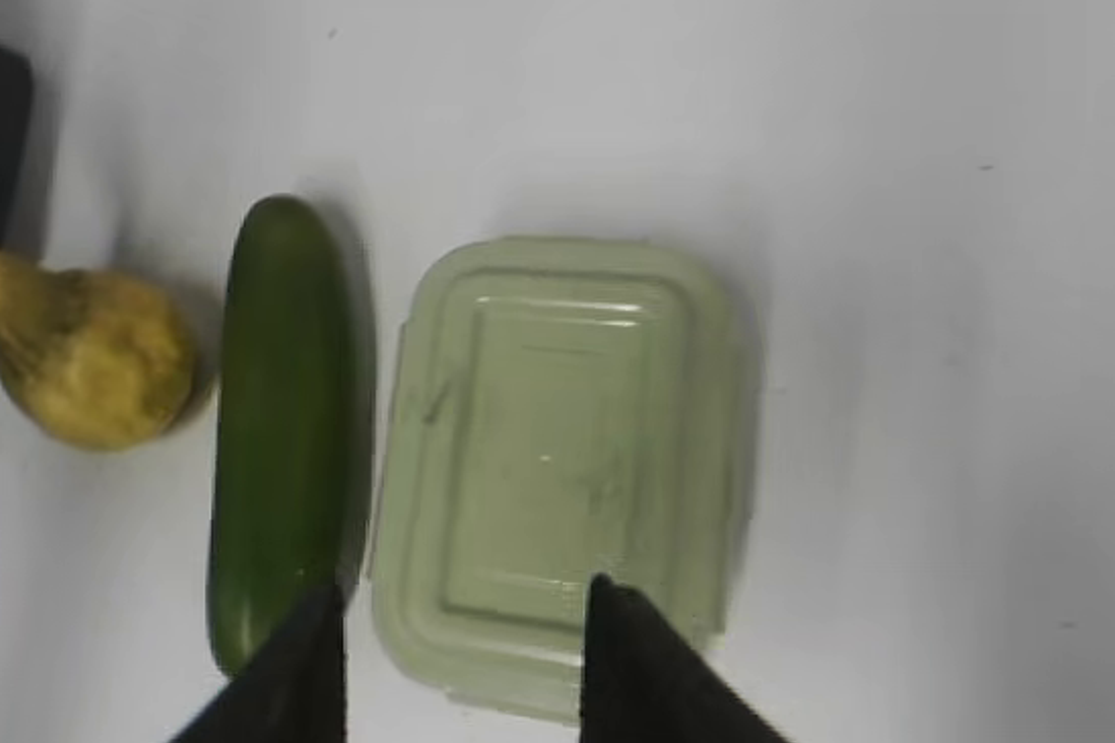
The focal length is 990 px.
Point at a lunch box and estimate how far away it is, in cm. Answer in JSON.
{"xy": [555, 474], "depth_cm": 30.0}
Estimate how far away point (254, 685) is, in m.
0.09
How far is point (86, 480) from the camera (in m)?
0.41
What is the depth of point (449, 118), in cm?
39.7
